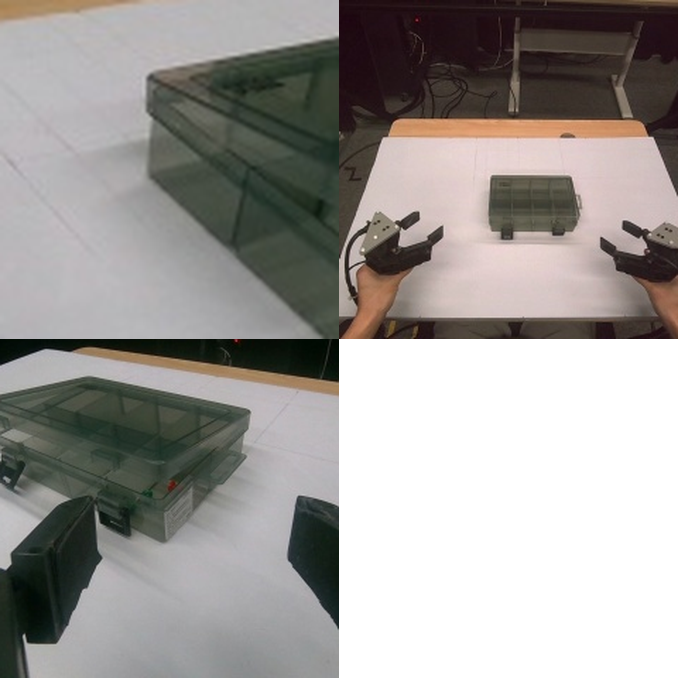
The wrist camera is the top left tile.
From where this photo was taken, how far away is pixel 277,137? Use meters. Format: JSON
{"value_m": 0.317}
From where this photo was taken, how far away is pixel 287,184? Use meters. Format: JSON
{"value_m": 0.319}
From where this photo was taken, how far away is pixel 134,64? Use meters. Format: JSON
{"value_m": 0.543}
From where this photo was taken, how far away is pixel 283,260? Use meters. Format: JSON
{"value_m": 0.333}
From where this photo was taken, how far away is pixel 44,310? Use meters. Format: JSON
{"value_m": 0.316}
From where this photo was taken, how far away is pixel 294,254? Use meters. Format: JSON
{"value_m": 0.327}
